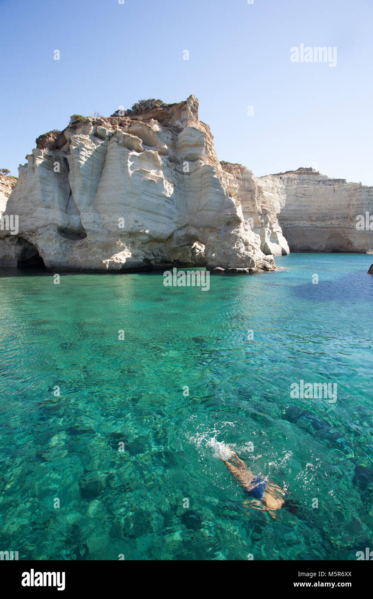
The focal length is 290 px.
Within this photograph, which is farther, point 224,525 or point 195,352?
point 195,352

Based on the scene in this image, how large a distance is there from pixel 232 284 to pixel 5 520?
1765cm

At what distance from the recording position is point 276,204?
206 feet

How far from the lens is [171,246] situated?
28.5 m

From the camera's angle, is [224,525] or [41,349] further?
[41,349]

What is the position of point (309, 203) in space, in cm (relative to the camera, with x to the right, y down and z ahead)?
(2709, -2119, 6344)

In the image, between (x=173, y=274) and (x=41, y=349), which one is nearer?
(x=41, y=349)

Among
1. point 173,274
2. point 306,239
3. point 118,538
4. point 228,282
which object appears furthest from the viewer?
point 306,239

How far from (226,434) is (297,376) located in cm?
267

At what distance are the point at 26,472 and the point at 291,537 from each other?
133 inches

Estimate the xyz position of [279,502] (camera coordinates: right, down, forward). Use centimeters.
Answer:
(112, 245, 346)

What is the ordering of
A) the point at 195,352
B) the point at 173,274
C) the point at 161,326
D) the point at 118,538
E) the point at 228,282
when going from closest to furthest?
the point at 118,538
the point at 195,352
the point at 161,326
the point at 228,282
the point at 173,274

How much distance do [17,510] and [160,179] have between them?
85.6 ft

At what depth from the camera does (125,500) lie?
11.4 feet

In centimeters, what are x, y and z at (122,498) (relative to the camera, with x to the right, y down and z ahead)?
(-79, 243, 350)

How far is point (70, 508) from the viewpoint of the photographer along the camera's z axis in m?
3.38

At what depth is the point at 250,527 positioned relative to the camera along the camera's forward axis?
3.15 meters

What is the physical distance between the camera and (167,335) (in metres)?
9.38

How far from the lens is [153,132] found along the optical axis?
26.7 meters

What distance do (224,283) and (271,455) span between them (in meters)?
16.3

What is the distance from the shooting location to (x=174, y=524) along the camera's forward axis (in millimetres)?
3199

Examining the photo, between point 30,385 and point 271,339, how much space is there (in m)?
6.61

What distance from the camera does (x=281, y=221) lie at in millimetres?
65688
